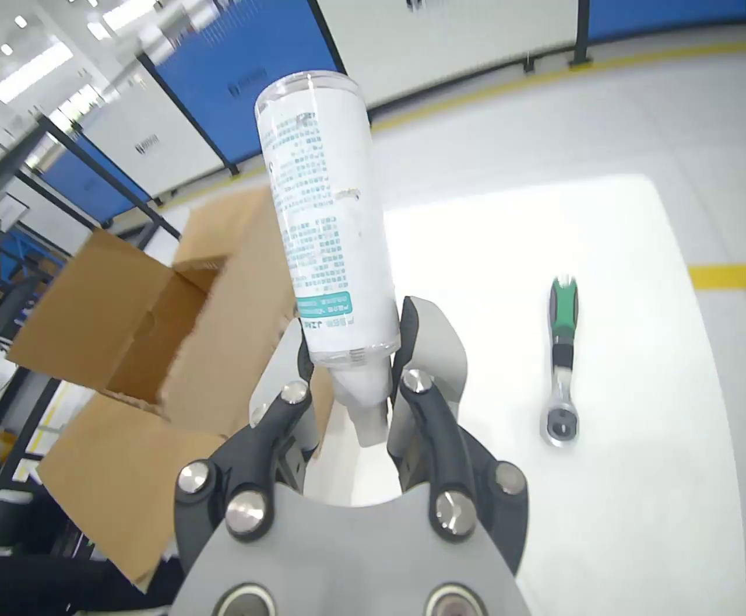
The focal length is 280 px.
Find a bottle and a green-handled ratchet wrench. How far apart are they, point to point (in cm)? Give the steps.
Bottle: pixel (327, 246), depth ≈ 9.1 cm
Green-handled ratchet wrench: pixel (562, 362), depth ≈ 29.5 cm
Difference in the image plane ≈ 24.0 cm
Depth difference = 29.5 − 9.1 = 20.4 cm
Total distance = √(difference in the image plane² + depth difference²) = √(24.0² + 20.4²) = 31.5 cm
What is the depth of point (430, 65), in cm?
181.3
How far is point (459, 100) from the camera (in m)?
1.894
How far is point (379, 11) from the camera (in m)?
1.608
